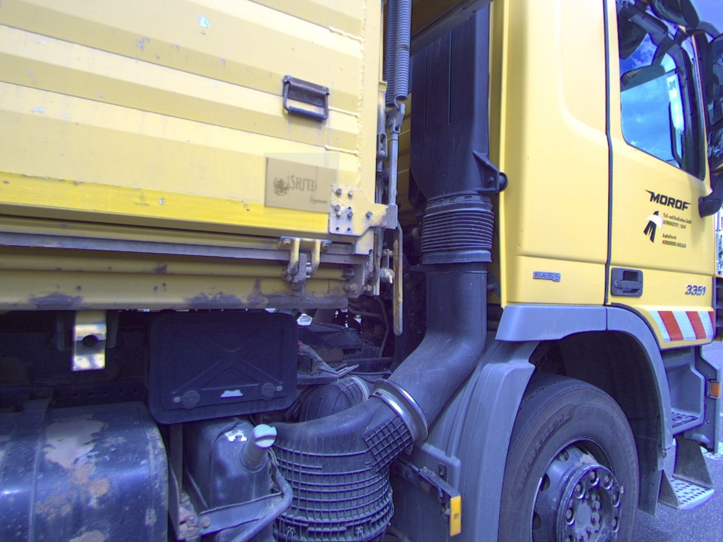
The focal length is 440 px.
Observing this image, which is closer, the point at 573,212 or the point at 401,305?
the point at 573,212

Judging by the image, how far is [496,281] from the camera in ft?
5.49

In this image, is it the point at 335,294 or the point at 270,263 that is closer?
the point at 270,263

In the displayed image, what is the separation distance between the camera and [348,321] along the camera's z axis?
306 centimetres

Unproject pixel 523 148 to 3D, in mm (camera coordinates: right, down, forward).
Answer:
(610, -443, 1699)

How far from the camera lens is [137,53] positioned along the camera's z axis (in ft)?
3.27

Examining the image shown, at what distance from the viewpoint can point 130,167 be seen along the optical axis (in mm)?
1239

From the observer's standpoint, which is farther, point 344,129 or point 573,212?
point 573,212

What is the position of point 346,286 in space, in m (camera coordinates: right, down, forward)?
(-0.09, 0.09, 2.78)

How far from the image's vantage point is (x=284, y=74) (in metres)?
1.07

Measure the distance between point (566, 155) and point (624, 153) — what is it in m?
0.61

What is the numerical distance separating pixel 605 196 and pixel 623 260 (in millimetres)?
325

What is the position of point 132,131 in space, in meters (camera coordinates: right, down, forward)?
(-0.64, -0.38, 1.23)

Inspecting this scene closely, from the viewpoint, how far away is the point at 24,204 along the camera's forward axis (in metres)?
1.06

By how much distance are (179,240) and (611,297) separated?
1.67m

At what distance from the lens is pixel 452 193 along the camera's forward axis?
1597 millimetres

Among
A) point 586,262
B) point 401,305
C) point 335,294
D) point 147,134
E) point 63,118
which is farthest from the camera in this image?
point 335,294

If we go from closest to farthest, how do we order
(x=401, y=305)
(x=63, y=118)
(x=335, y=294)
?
(x=63, y=118) → (x=401, y=305) → (x=335, y=294)

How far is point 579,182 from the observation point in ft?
5.34

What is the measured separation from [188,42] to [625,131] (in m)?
1.77

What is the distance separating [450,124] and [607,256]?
841 mm

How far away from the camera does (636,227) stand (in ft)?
6.81

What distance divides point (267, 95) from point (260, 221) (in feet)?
1.44
